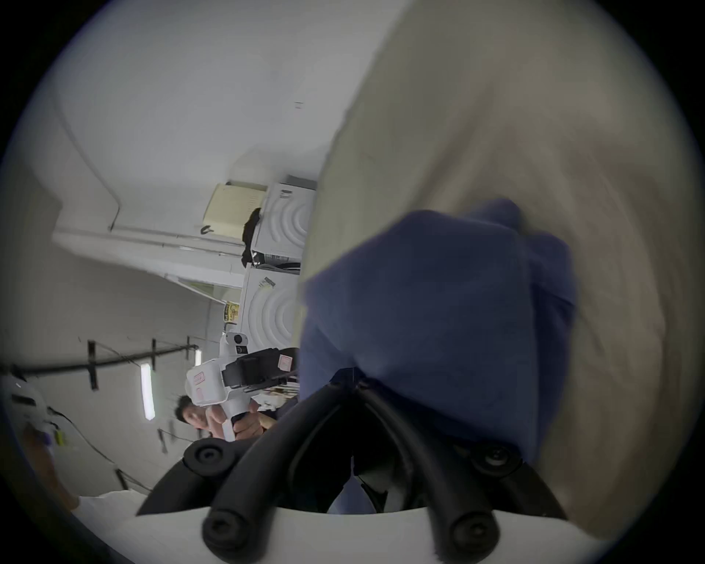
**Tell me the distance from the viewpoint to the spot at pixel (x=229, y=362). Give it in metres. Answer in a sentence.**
The distance between the lens and the spot at pixel (x=229, y=362) is 0.244m.

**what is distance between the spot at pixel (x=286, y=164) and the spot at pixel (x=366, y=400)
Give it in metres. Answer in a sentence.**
Measured in 3D, the distance from the spot at pixel (x=286, y=164) to the spot at pixel (x=366, y=400) is 1.611m.

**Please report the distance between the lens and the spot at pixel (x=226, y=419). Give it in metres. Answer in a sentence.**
The estimated depth of the spot at pixel (x=226, y=419) from the camera is 0.242m.

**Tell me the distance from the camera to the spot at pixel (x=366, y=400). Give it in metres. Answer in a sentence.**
The spot at pixel (x=366, y=400) appears at a camera distance of 0.081m.

